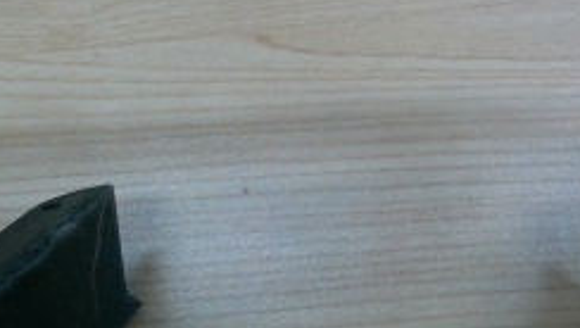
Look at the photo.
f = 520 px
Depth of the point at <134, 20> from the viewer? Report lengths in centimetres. 13.2 cm.
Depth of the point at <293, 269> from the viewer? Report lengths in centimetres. 9.9 cm.
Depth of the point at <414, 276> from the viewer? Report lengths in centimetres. 9.7 cm.
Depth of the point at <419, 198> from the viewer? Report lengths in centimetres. 10.5 cm.
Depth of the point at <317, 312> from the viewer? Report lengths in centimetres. 9.5 cm.
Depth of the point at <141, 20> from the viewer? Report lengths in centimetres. 13.2 cm.
